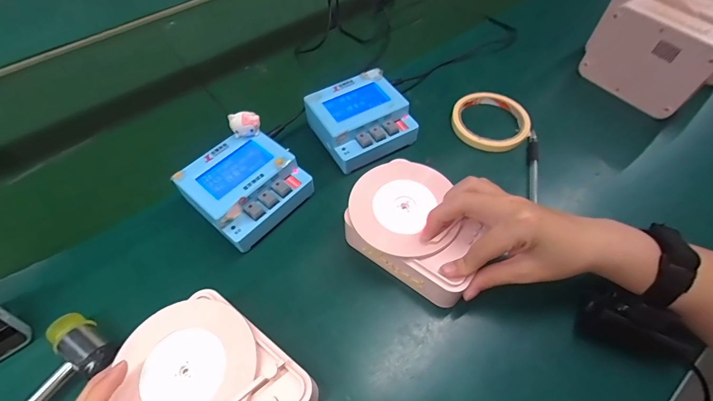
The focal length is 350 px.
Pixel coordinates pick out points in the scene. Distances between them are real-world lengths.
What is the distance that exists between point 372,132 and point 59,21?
2.315ft

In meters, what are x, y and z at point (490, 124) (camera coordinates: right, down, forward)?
(0.176, -0.100, 0.463)

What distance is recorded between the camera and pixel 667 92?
424 millimetres

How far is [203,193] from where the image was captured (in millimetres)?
341

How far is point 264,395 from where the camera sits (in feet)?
0.81

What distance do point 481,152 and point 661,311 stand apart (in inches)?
8.74

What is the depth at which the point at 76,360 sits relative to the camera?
277 mm

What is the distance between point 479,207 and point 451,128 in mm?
202

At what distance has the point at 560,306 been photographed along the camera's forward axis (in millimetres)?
315

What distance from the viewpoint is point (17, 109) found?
0.60 meters

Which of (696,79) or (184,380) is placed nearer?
(184,380)

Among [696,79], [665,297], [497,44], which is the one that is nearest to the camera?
[665,297]

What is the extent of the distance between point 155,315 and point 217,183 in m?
0.13

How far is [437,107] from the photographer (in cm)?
46.6

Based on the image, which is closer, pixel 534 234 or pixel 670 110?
pixel 534 234

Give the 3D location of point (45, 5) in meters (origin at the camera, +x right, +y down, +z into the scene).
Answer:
(-0.616, -0.387, 0.702)

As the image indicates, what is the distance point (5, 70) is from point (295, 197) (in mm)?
574

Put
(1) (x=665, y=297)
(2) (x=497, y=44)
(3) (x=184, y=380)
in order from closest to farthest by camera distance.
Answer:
(3) (x=184, y=380), (1) (x=665, y=297), (2) (x=497, y=44)

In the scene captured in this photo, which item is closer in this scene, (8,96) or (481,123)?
(481,123)

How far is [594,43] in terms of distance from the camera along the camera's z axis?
0.49 metres

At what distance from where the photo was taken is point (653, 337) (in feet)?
0.91

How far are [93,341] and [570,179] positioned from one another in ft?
1.61

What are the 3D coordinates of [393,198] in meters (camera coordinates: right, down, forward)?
(0.035, -0.002, 0.334)
